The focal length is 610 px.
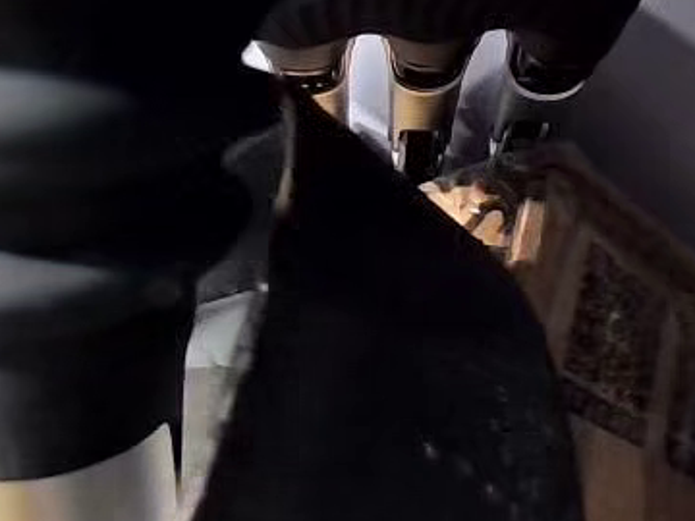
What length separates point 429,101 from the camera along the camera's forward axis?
0.130 m

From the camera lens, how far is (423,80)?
0.124m

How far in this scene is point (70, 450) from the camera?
65mm

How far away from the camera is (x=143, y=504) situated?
73 mm

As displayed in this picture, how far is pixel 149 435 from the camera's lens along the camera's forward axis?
0.231 ft

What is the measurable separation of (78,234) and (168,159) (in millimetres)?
10

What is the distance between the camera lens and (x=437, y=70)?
0.120 metres

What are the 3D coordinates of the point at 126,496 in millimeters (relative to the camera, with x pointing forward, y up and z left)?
(71, -28, 26)

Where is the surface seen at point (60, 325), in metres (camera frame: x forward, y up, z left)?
(0.056, -0.006, 0.025)

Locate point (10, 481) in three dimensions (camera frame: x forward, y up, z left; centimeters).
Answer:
(6.5, -2.3, 3.5)

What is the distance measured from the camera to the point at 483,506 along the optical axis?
0.074 m

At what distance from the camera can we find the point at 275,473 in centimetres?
6.4

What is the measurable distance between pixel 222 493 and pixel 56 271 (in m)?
0.026

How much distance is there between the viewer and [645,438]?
4.57 inches
